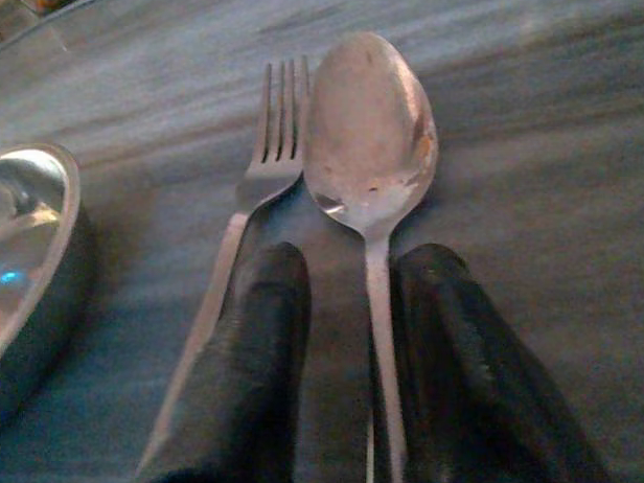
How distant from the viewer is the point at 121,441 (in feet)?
0.335

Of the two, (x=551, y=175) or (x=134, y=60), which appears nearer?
(x=551, y=175)

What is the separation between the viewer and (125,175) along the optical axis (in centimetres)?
17.7

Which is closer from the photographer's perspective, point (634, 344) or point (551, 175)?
point (634, 344)

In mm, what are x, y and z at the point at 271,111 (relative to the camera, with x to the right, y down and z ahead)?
(-19, -49, 159)

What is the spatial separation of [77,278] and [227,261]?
0.164ft

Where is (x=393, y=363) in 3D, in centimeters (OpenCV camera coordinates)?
(1.5, 2.6, 9.1)

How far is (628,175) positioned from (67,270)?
145 millimetres

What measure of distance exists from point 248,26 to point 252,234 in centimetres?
14.3

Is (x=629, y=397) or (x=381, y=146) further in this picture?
(x=381, y=146)

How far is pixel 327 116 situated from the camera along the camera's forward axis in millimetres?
132

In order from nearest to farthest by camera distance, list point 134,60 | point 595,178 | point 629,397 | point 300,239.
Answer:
point 629,397
point 595,178
point 300,239
point 134,60

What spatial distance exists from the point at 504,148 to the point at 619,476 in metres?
0.074

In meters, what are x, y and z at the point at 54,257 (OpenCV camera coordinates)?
(-0.073, 0.004, 0.115)

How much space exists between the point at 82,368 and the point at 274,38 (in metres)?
0.159

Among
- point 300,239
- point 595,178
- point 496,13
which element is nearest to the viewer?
point 595,178

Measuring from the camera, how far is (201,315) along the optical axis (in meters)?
0.113

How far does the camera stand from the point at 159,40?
257mm

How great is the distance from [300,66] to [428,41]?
51 millimetres

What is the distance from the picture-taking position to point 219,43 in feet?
0.715

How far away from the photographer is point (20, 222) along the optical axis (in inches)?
6.50

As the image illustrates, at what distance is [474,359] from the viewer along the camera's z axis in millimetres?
64

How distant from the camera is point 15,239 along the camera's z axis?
165mm
